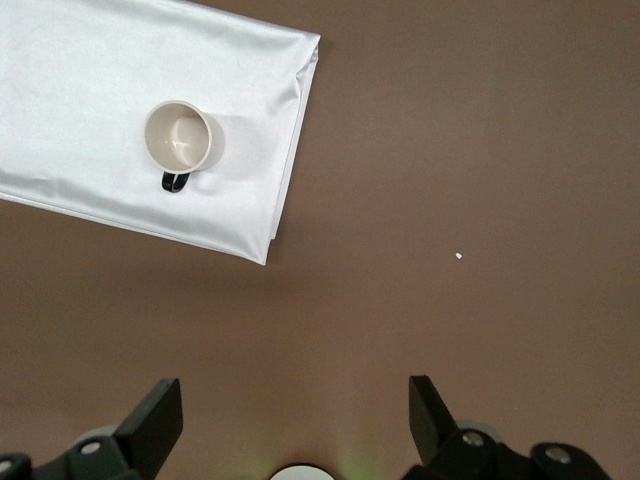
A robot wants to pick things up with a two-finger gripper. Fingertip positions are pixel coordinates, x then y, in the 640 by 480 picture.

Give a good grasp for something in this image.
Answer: [[182, 120], [186, 91]]

